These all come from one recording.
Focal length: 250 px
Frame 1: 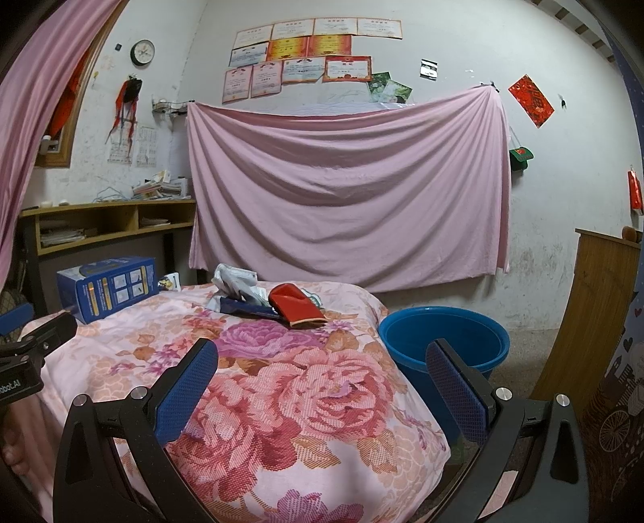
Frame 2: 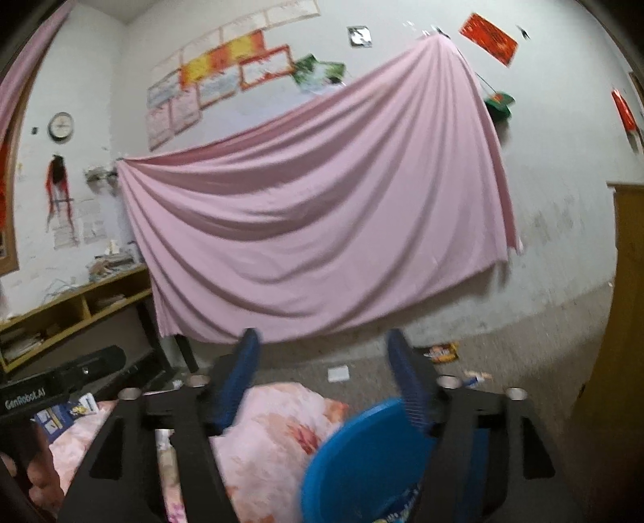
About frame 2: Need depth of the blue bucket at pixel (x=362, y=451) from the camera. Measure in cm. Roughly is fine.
Around 27 cm.
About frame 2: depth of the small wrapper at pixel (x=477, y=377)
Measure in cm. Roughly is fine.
Around 77 cm.
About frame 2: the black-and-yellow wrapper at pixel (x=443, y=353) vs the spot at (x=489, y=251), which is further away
The black-and-yellow wrapper at pixel (x=443, y=353).
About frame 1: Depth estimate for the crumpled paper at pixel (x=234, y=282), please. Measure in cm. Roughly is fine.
Around 35 cm.
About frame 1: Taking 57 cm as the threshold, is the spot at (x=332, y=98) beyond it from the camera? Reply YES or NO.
YES.
